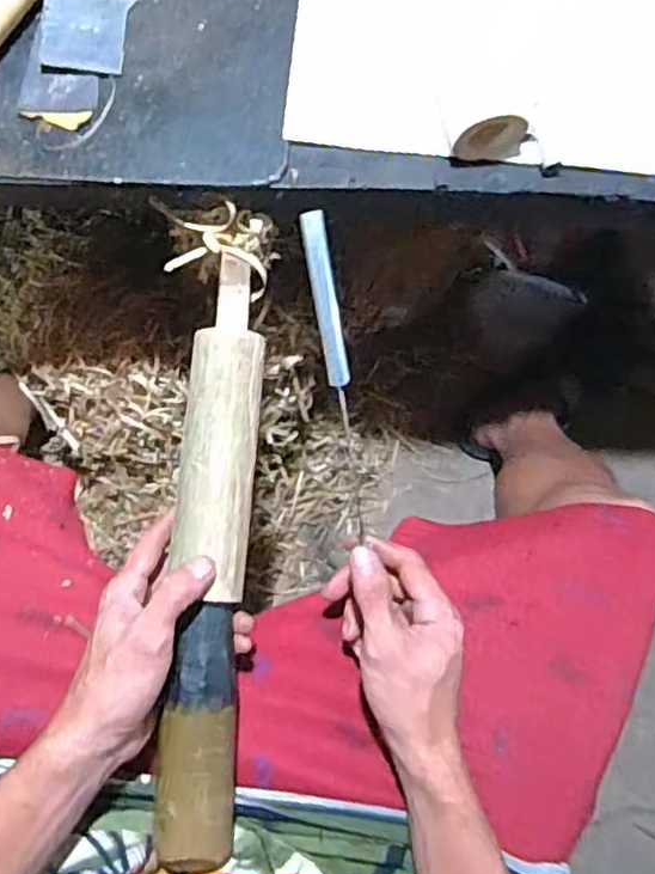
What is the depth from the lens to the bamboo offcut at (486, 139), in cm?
48.7
